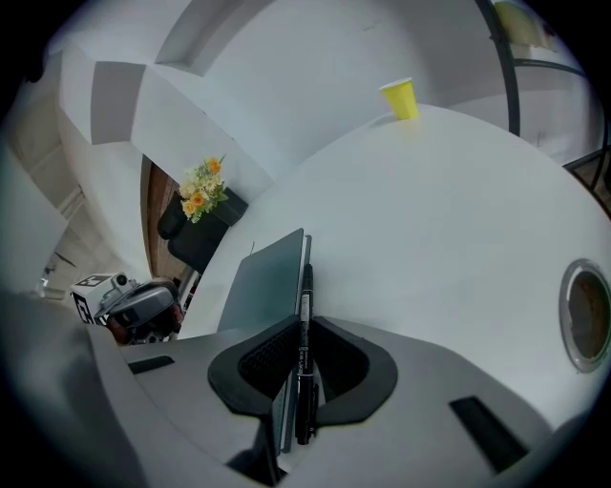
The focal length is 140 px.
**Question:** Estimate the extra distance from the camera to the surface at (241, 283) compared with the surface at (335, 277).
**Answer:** 3.2in

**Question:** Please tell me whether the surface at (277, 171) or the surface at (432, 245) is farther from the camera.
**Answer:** the surface at (277, 171)

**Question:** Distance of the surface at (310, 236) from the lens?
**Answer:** 7.0in

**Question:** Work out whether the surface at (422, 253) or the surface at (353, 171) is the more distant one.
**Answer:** the surface at (353, 171)

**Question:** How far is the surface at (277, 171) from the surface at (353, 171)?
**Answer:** 14.7in

